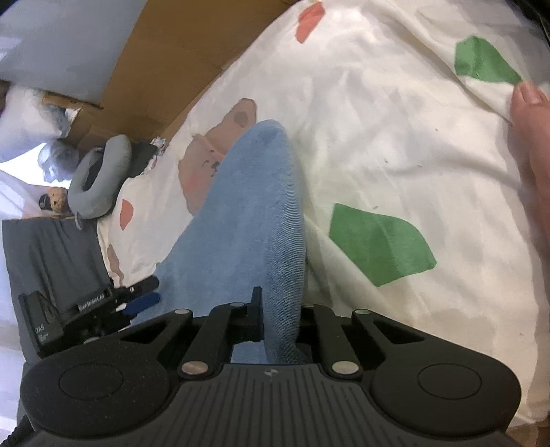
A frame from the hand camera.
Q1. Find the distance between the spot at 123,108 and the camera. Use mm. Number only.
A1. 539

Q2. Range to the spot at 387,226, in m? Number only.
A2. 0.144

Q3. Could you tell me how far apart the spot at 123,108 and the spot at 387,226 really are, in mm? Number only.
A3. 699

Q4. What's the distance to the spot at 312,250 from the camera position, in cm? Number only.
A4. 17.4

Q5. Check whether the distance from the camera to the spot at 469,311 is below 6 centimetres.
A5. no

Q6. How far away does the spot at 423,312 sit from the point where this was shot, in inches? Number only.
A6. 4.5

